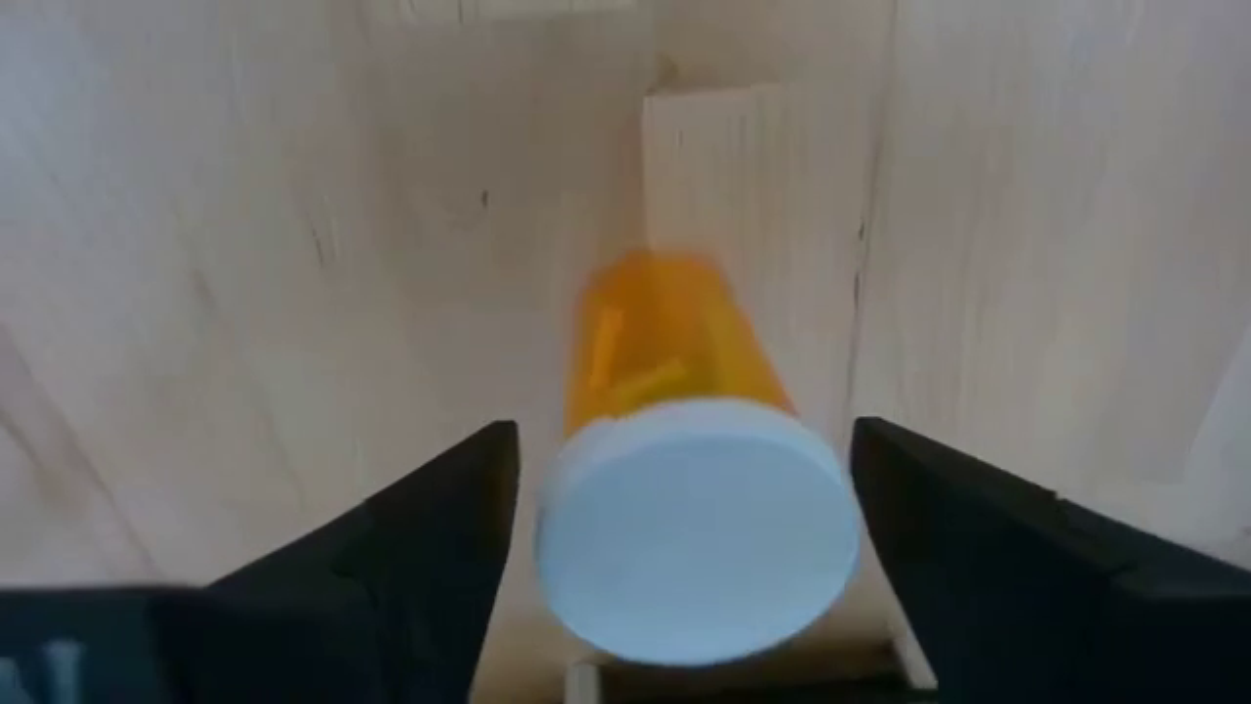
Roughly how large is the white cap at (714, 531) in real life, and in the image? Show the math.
Actual span: about 3.9 cm
Endpoints: (538, 531), (859, 531)
Apparent span = 859 - 538 = 321 px
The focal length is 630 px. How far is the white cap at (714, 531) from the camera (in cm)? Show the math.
Distance from the camera = focal length * actual span / apparent span = 630 * 3.9 / 321 = 7.7 cm
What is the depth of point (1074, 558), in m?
0.060
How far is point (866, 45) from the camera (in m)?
0.115
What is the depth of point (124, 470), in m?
0.154
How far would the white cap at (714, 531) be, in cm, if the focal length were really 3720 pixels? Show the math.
Distance from the camera = focal length * actual span / apparent span = 3720 * 3.9 / 321 = 45.2 cm
